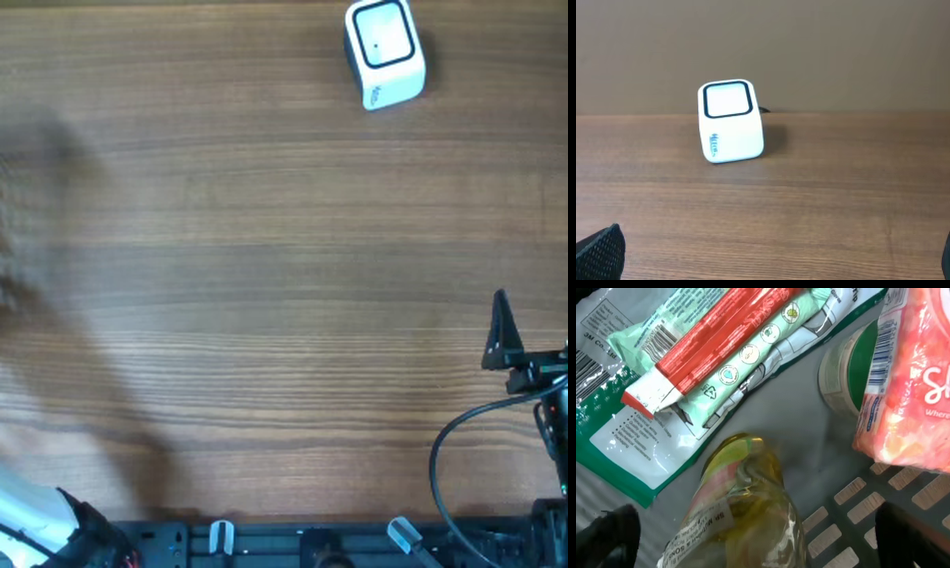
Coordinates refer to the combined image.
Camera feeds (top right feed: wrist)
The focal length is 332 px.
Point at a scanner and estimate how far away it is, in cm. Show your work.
Pixel: (731, 122)
Opposite edges: (698, 124), (761, 116)
Apparent size = sqrt((761 - 698)^2 + (124 - 116)^2) = 64 px
Real size: about 9.0 cm
Distance from the camera = focal length * real size / apparent size = 332 * 9.0 / 64 = 46.7 cm
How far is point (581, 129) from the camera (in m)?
0.625
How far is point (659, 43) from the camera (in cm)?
60.7
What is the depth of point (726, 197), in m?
0.415
